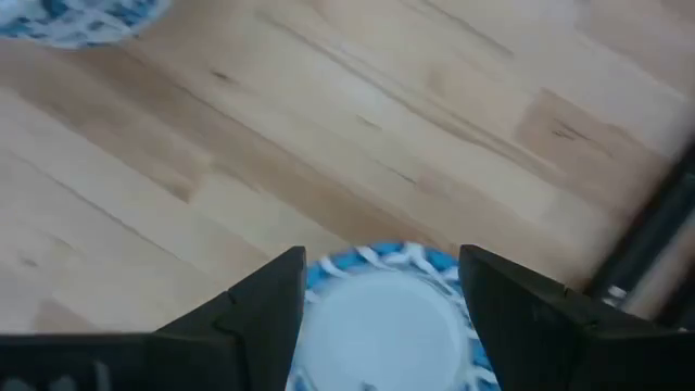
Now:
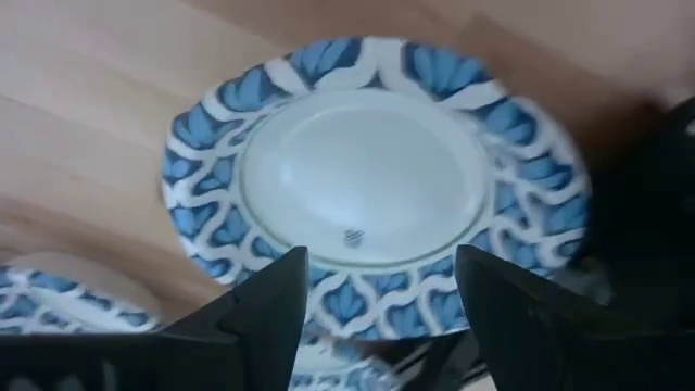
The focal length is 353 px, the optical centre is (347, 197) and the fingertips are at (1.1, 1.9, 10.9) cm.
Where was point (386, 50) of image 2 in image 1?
[414, 248]
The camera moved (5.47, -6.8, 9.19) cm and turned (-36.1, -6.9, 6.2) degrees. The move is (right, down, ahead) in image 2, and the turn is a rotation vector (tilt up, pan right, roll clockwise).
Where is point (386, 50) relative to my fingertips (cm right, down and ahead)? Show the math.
Same point in image 1: (414, 248)
Lens distortion: small
Corrected for the turn = (414, 248) rotated by (36.1, 6.9, -6.2) degrees = (465, -4)
Shift in x = 465 - 386 = 79 px
Pixels from centre = 465 - 347 = 118 px
Depth = (focal length · move right - pixels from centre · move ahead) / shift = (353 · 5.47 - 118 · 9.19) / 79 = (1930.91 - 1084.42) / 79 = 846.49 / 79 = 10.7 cm
Right of the camera = (x - centre x) · depth / focal length = (386 - 347) · 10.7 / 353 = 1.2 cm
Down from the camera = (y - centre y) · depth / focal length = (50 - 197) · 10.7 / 353 = -4.5 cm
From the fingertips = (right, down, depth) - fingertips = (1.2, -4.5, 10.7) - (1.1, 1.9, 10.9) = (0.1, -6.4, -0.2) cm
Would closing now pinch that exact spot? no
